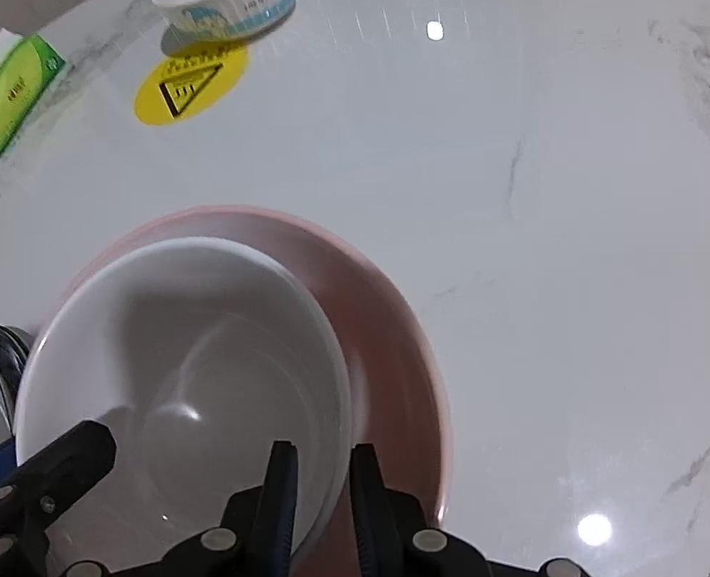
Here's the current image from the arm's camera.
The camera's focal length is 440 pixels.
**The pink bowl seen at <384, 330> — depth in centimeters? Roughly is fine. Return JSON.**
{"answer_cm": 11}

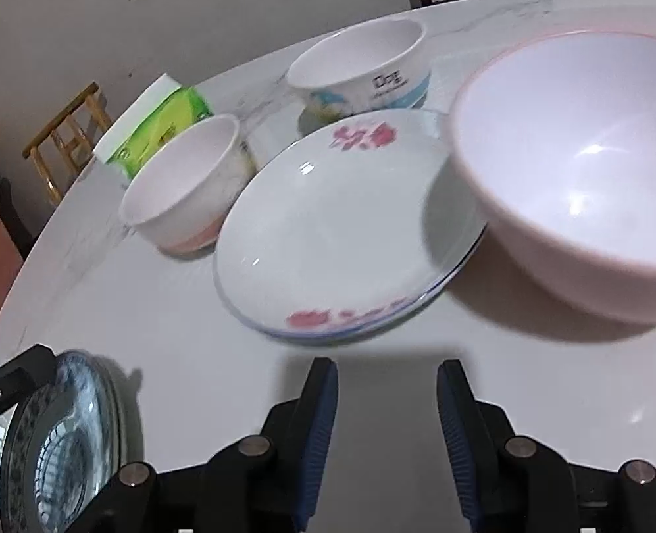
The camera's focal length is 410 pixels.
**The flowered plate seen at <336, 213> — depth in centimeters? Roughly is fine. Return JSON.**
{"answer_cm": 27}

